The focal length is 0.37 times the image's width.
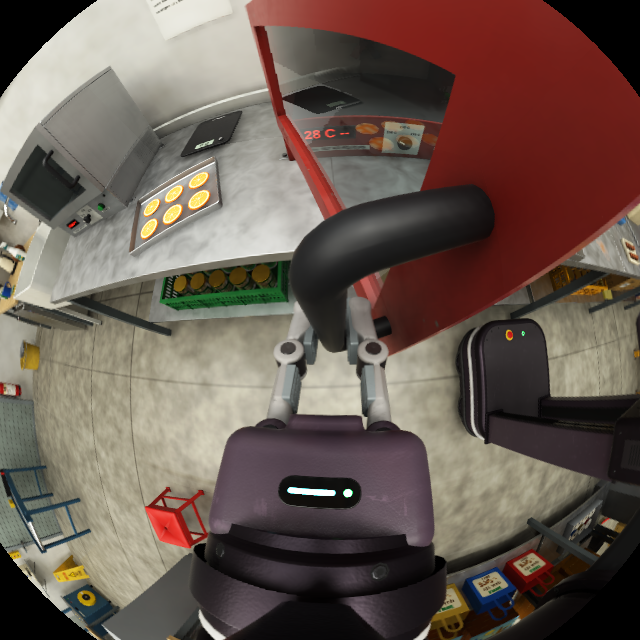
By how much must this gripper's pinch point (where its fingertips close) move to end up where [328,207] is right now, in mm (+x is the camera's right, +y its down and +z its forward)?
(2, -115, 100)

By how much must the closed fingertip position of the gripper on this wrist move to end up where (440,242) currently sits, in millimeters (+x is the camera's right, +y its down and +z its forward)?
(17, -16, -81)

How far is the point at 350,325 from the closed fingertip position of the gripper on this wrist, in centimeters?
1.6

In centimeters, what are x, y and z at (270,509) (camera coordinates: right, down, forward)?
(-1.1, 4.3, 4.1)

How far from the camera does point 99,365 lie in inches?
49.99

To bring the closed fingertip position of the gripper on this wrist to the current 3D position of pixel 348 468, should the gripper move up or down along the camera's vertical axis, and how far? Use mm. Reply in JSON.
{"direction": "down", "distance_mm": 34}

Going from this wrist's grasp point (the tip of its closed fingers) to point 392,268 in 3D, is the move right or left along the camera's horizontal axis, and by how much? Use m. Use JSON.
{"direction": "right", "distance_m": 0.030}

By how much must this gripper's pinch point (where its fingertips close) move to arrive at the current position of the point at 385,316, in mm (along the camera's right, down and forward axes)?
(38, -3, 36)

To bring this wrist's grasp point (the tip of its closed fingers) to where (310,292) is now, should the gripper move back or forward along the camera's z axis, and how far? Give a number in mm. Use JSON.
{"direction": "back", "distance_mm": 73}

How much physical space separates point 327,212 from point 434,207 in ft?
0.692

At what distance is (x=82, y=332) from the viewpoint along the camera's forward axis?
137.1 centimetres

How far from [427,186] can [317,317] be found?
0.167 ft

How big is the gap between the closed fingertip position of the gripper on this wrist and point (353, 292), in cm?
90.6

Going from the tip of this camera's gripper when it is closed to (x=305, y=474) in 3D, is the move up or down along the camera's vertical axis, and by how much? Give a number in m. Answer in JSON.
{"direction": "down", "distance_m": 0.036}

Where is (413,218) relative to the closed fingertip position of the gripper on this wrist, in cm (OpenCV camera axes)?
(1.0, -1.9, -8.3)

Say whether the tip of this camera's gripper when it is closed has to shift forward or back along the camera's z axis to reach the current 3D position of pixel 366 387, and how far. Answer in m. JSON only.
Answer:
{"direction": "back", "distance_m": 0.039}

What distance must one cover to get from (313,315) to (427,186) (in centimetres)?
5.1

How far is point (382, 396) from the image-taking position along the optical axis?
0.077m

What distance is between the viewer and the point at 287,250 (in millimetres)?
384

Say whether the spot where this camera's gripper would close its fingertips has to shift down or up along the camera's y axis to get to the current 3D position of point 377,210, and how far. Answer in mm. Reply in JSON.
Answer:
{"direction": "up", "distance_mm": 20}
